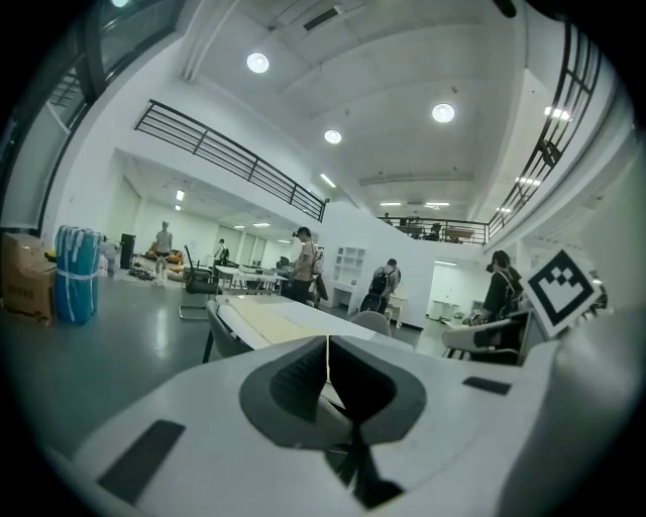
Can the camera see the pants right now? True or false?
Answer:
True.
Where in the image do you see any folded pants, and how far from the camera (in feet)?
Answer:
Not found.
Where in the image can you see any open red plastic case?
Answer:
No open red plastic case visible.
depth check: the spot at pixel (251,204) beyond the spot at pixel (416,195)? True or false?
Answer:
False.
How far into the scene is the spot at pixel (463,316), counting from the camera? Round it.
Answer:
5 feet.
